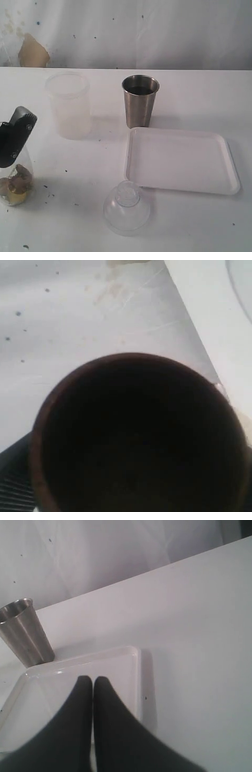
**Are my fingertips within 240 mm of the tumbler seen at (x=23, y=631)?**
no

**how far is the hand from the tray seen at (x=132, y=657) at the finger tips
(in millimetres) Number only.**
310

